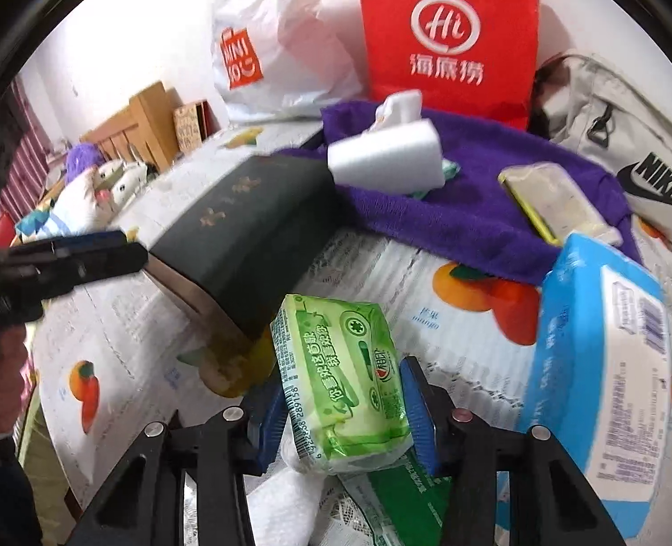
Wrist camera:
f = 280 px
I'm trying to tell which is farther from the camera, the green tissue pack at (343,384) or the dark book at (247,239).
dark book
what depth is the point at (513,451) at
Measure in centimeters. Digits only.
5.6
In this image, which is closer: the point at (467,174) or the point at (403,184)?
point at (403,184)
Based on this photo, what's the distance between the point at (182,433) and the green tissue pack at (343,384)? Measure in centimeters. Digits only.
6.1
